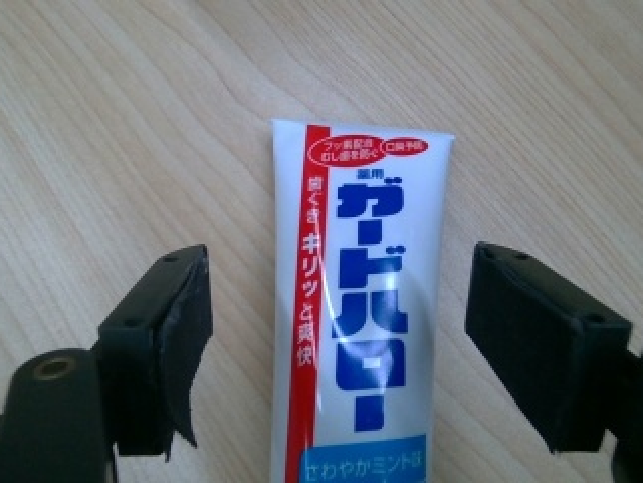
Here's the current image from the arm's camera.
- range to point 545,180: 163 mm
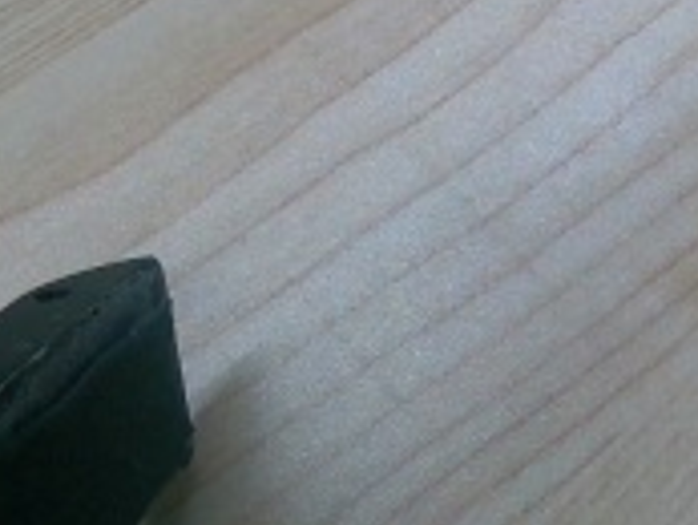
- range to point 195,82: 124 mm
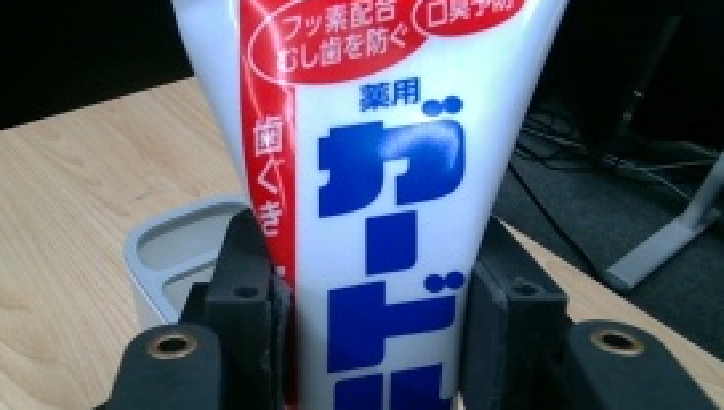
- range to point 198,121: 560 mm
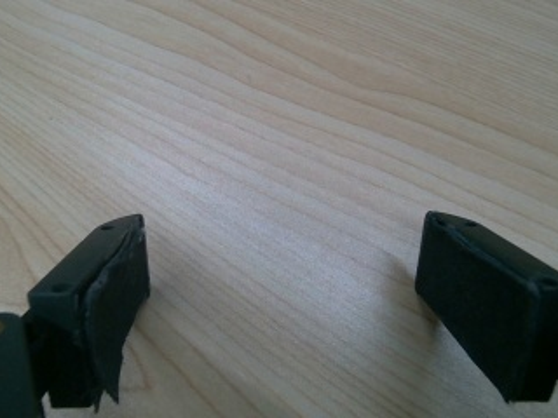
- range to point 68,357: 60 mm
